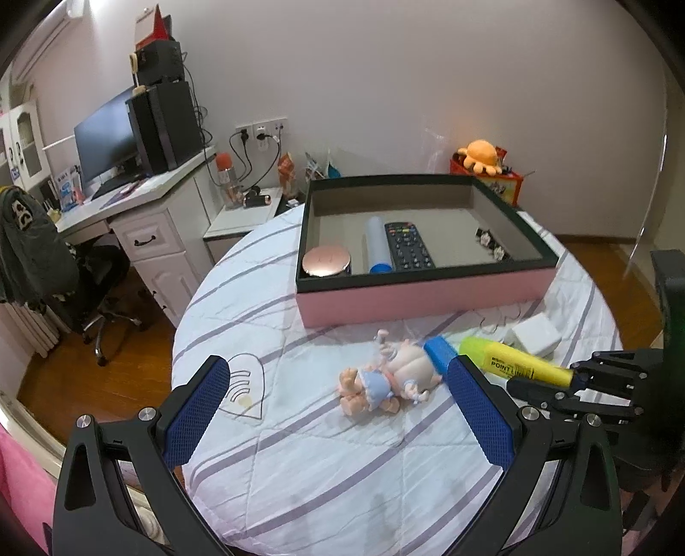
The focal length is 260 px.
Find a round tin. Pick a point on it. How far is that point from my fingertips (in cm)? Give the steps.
Where the fingertips would meet: at (336, 350), depth ≈ 13.1 cm
Round tin: at (326, 260), depth ≈ 24.2 cm
Forward = object depth - fingertip depth = 24.2 - 13.1 = 11.1 cm
Right of the fingertips ≈ -0.9 cm
Down from the fingertips ≈ -5.4 cm
Total distance = √(forward² + right² + down²) = √(11.1² + (-0.9)² + (-5.4)²) = 12.4 cm
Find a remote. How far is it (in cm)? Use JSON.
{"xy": [406, 250], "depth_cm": 30.0}
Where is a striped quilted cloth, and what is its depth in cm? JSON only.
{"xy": [325, 470], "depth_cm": 15.1}
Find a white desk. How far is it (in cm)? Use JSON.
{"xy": [141, 222], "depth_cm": 73.0}
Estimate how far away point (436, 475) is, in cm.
13.9
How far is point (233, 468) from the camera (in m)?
0.151
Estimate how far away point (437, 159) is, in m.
1.043
